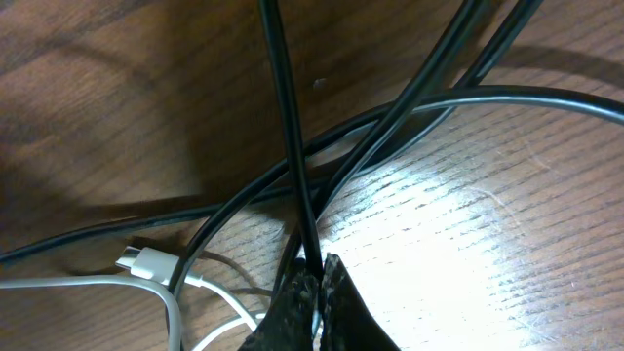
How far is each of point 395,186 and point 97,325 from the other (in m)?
0.136

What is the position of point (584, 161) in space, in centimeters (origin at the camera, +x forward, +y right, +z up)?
(9.3, 8.2, 0.4)

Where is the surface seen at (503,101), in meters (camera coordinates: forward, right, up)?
(0.084, 0.052, 0.019)

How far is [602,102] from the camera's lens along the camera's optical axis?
0.084 metres

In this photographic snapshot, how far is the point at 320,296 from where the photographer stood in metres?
0.088

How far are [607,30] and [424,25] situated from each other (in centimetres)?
4.6

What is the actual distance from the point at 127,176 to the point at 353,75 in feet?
0.264

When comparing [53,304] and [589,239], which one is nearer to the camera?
[589,239]

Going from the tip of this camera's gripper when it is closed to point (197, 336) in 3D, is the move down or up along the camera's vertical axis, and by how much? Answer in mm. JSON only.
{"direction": "down", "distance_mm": 33}

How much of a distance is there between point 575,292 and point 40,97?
19.0cm

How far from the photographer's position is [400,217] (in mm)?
104

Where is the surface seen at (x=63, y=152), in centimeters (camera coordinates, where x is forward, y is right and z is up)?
(10.4, -8.1, 0.7)

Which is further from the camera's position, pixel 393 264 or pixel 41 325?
pixel 41 325

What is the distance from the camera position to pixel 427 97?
0.086 meters

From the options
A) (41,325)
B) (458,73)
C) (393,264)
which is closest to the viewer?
(458,73)

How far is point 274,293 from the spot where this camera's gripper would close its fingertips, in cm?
2.6

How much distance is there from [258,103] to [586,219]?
10.9 cm

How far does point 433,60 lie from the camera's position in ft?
0.271

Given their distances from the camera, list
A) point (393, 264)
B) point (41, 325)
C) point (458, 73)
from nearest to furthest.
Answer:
point (458, 73) < point (393, 264) < point (41, 325)

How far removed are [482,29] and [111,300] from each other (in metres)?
0.160

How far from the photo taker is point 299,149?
8.8 cm

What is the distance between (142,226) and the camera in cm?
10.9

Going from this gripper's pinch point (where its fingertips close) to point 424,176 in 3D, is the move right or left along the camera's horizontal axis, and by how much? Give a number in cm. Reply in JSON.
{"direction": "right", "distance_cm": 3.6}

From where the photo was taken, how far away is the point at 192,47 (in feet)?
0.292

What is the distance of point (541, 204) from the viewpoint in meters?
0.099

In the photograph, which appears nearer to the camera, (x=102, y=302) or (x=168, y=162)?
(x=168, y=162)

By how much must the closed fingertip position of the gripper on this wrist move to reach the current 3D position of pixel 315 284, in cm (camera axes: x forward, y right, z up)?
(-0.6, 0.2, 0.4)
